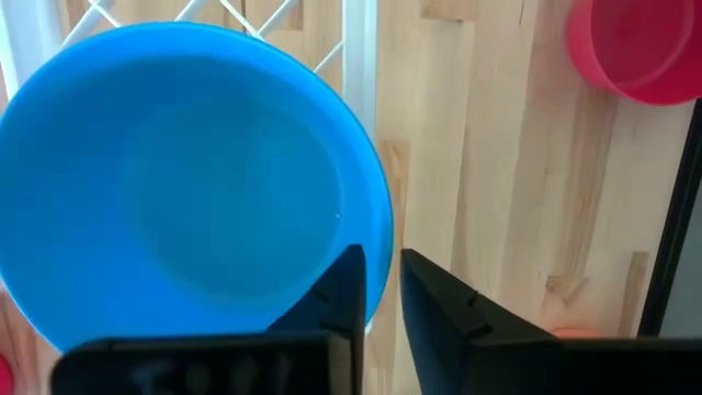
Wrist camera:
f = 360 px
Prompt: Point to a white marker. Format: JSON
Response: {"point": null}

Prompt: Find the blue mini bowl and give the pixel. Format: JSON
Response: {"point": [188, 175]}

